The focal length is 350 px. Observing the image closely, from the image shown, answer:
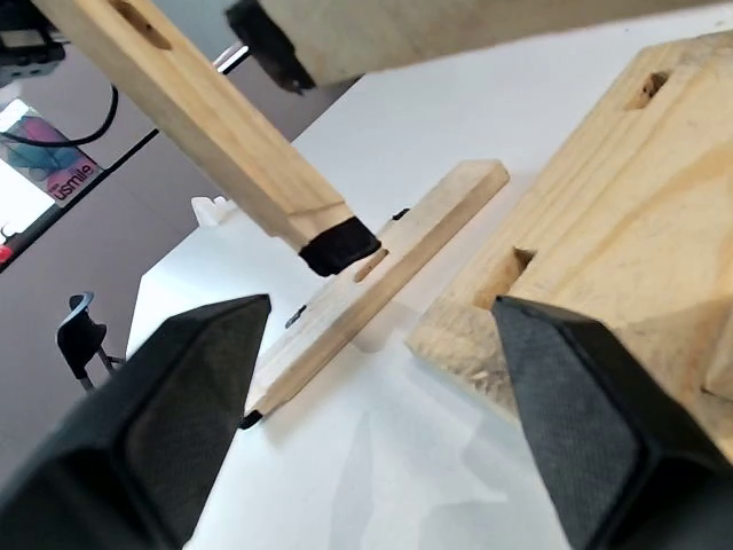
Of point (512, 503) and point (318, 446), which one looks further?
point (318, 446)

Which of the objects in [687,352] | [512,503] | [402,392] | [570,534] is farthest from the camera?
[402,392]

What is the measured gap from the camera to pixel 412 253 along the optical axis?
22.6 centimetres

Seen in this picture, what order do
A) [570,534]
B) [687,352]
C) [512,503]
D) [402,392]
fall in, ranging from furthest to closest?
[402,392], [512,503], [687,352], [570,534]

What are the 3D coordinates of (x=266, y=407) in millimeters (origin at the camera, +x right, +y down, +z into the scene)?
(-67, 74, 224)

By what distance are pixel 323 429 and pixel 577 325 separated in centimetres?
15.9

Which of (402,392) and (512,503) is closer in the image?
(512,503)

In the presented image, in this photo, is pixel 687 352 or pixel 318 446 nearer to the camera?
pixel 687 352

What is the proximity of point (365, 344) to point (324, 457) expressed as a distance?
6.9 centimetres

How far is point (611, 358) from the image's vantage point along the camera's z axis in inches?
2.47

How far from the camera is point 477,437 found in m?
0.15

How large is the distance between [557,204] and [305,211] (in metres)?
0.12

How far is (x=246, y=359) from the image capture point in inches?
3.38

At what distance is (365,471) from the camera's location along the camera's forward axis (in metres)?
0.16

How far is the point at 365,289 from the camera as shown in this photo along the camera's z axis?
0.739 feet

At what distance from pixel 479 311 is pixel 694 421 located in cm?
10.6

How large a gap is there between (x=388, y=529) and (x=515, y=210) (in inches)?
6.39

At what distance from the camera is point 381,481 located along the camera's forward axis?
15.7 centimetres

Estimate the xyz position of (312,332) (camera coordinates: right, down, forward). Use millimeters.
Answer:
(-39, 27, 233)

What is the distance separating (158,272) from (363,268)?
1.898 ft

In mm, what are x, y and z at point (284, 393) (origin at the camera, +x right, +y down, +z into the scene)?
(-56, 65, 225)

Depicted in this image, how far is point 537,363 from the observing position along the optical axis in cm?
7.7

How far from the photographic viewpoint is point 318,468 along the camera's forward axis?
0.593 feet
